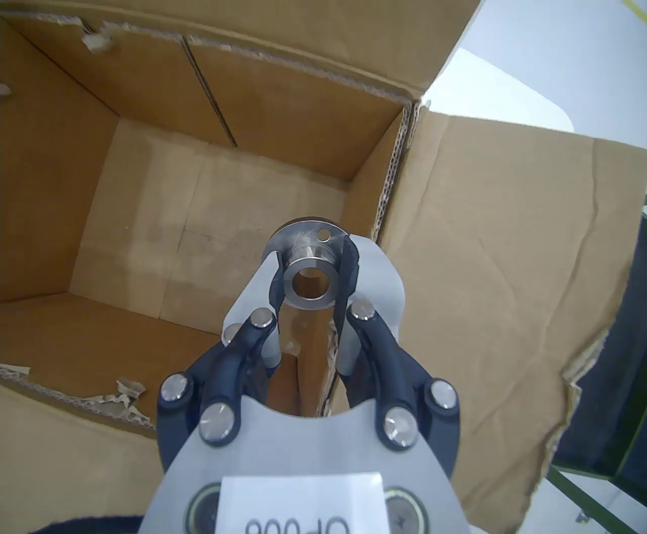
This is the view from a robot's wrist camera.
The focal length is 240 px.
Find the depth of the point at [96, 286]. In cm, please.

28 centimetres.

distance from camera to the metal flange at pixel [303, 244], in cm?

Depth: 13 centimetres.

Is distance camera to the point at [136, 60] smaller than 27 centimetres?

Yes.

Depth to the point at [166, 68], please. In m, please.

The depth is 0.17 metres.

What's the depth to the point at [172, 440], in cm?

Roughly 6 centimetres from the viewpoint.

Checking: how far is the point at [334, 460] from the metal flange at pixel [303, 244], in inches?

Best guess: 4 inches.

